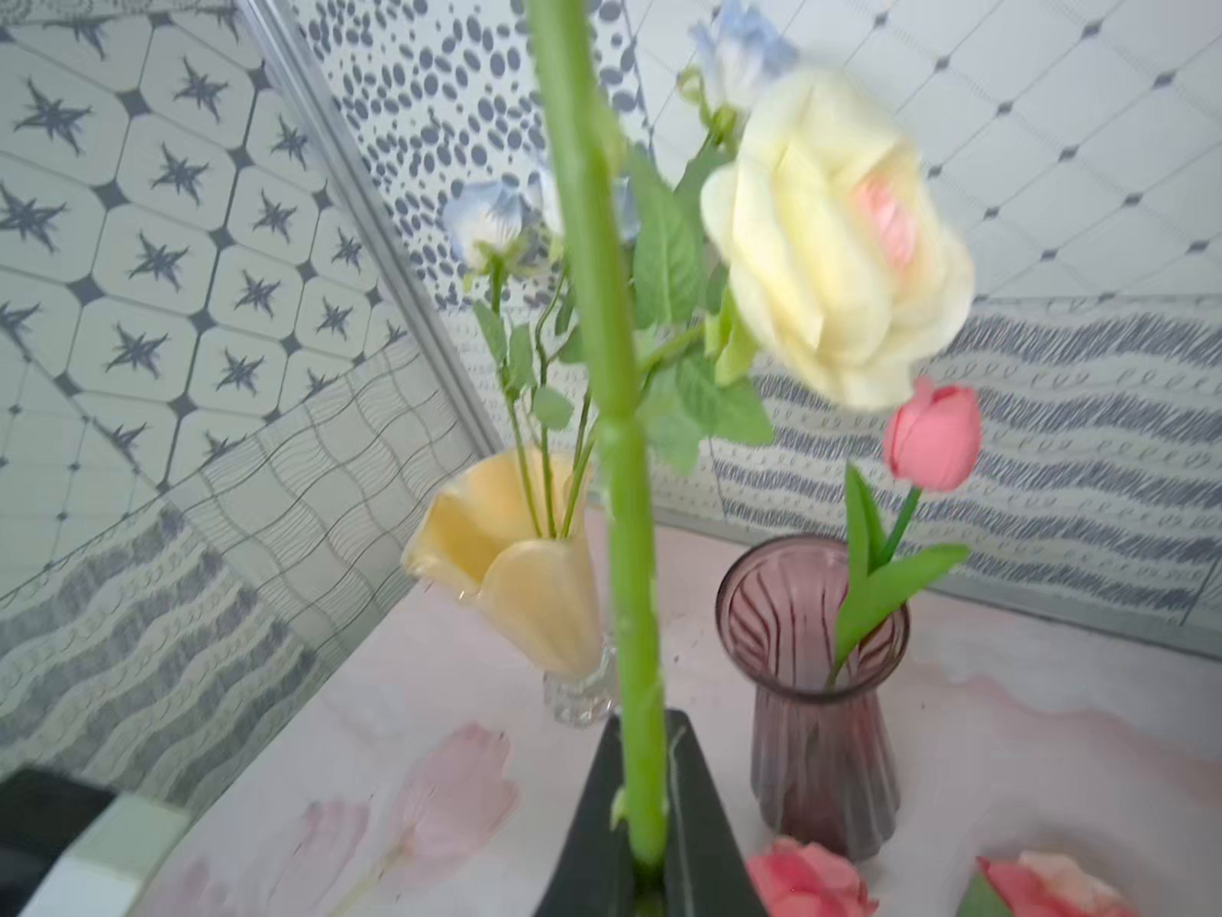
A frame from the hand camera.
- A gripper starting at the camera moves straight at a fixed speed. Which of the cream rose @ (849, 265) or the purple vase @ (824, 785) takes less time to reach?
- the cream rose
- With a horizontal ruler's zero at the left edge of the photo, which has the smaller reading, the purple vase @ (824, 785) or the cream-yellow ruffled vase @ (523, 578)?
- the cream-yellow ruffled vase
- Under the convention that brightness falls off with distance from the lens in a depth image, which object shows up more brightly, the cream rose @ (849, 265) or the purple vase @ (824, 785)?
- the cream rose
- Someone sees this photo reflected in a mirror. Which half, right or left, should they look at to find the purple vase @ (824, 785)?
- left
